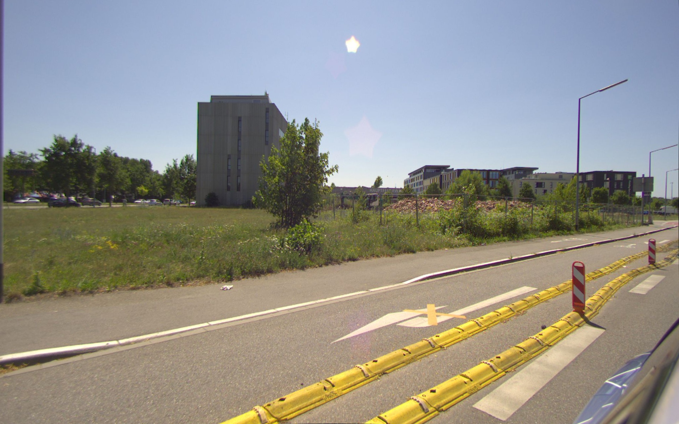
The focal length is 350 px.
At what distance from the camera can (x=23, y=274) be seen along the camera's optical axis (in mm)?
5946

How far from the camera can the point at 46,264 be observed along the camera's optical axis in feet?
21.5

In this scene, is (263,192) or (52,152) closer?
(263,192)

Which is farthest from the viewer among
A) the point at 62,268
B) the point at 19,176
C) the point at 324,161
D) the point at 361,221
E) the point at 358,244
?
the point at 19,176

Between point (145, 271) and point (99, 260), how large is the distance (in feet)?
4.35

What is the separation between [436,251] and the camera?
11.3 metres

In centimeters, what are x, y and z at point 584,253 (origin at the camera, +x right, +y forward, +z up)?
(873, 1231, -154)

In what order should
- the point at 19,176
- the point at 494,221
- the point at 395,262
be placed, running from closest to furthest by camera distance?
the point at 395,262 < the point at 494,221 < the point at 19,176

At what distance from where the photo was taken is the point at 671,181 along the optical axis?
60.8 metres

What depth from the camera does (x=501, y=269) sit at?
871 cm

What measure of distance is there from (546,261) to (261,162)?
40.6 ft

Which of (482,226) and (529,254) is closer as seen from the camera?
(529,254)

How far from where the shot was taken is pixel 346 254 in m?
9.54

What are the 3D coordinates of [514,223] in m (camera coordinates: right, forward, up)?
(8.67, 16.97, -0.74)

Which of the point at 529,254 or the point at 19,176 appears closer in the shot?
the point at 529,254

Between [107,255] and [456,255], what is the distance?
29.4ft

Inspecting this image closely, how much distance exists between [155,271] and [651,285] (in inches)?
382

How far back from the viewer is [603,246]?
15.0m

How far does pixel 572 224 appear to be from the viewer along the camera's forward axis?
22376 mm

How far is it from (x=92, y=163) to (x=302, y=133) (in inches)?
2121

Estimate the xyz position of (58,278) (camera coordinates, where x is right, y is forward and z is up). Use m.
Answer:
(-4.51, 5.73, -1.10)

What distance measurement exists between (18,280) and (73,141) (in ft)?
189

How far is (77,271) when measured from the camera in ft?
19.0
